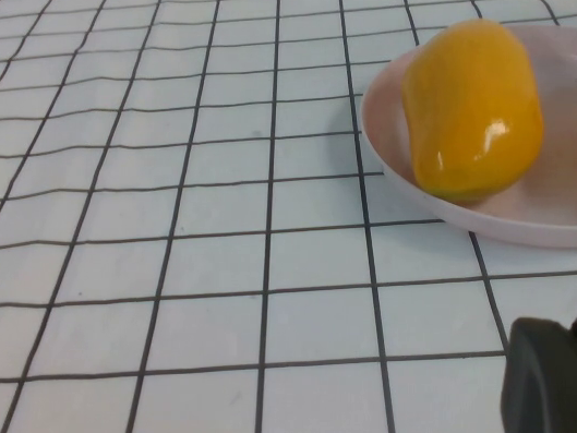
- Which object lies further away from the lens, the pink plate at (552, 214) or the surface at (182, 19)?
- The surface at (182, 19)
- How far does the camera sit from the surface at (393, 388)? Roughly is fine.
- Approximately 249 mm
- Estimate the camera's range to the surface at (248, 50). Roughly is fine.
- Approximately 464 mm
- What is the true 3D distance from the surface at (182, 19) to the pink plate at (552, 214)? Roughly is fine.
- Approximately 328 mm
